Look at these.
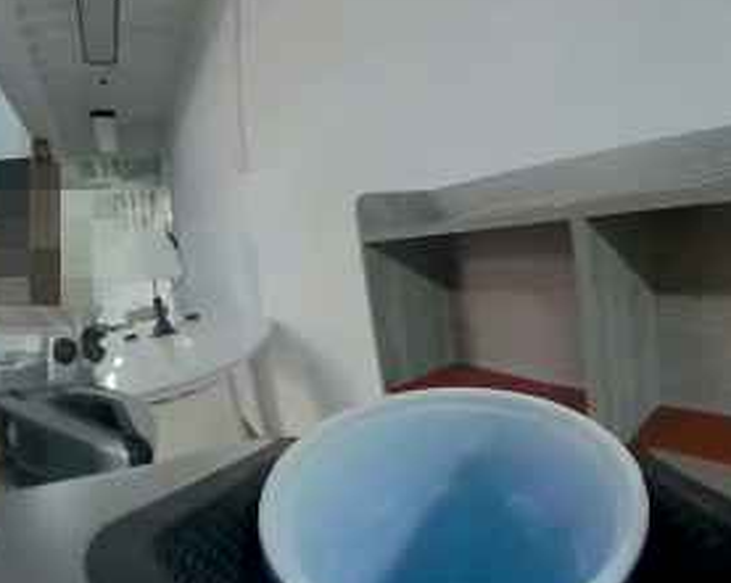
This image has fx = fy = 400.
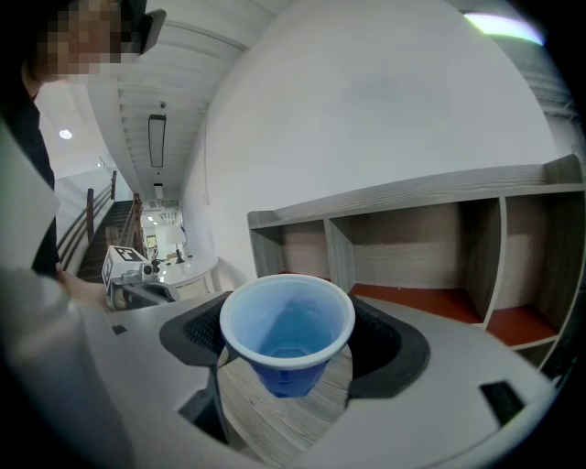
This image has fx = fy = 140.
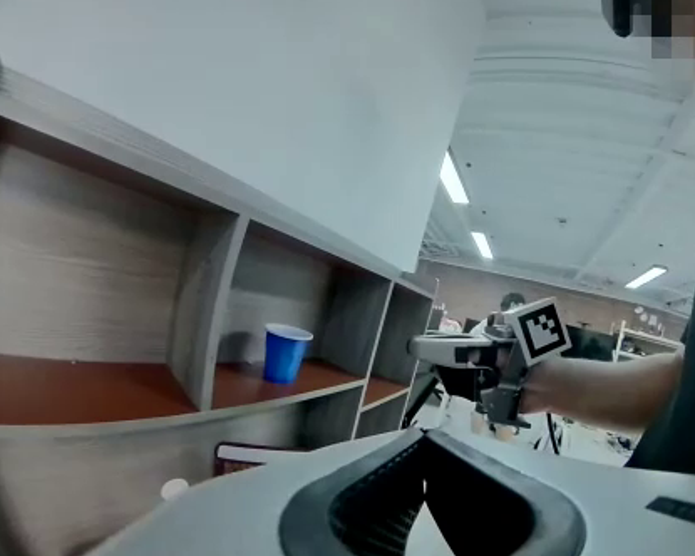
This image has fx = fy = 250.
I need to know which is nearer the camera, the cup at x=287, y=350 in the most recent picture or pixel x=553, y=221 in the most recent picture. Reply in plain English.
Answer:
The cup at x=287, y=350 in the most recent picture is nearer the lens.
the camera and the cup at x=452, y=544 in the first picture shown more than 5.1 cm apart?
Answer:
Yes
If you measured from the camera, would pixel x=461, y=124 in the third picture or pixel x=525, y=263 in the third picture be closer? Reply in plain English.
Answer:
Pixel x=461, y=124 in the third picture is closest.
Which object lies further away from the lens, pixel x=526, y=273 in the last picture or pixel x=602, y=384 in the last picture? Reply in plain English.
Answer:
Pixel x=526, y=273 in the last picture, by depth.
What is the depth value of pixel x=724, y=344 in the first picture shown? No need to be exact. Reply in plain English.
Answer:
Estimated at 26 cm.
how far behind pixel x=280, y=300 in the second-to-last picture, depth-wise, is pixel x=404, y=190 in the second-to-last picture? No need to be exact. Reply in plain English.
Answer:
Pixel x=404, y=190 in the second-to-last picture sits 16 cm further back.
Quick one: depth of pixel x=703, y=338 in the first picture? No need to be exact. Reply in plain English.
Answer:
About 28 cm.
